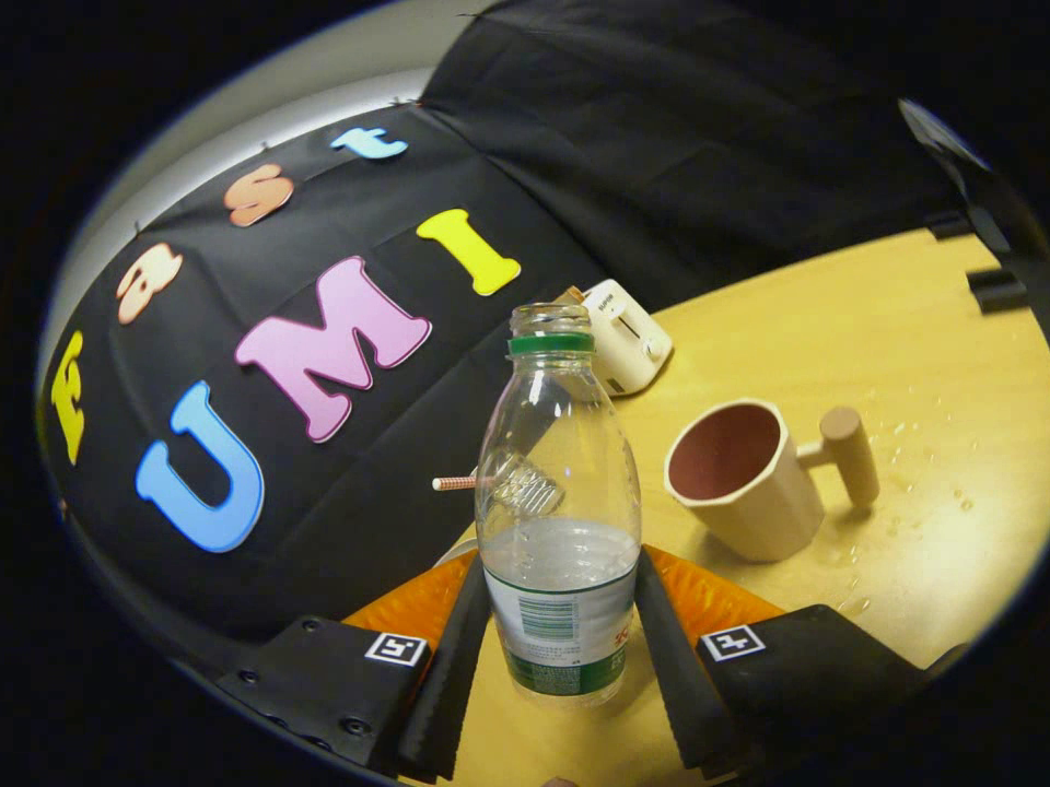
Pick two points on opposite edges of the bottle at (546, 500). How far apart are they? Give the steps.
True size ≈ 5.5 cm
Endpoints: (476, 500), (640, 500)
Apparent size = 640 - 476 = 164 px
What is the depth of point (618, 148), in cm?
70.6
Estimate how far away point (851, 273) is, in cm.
41.0
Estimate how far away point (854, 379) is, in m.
0.27
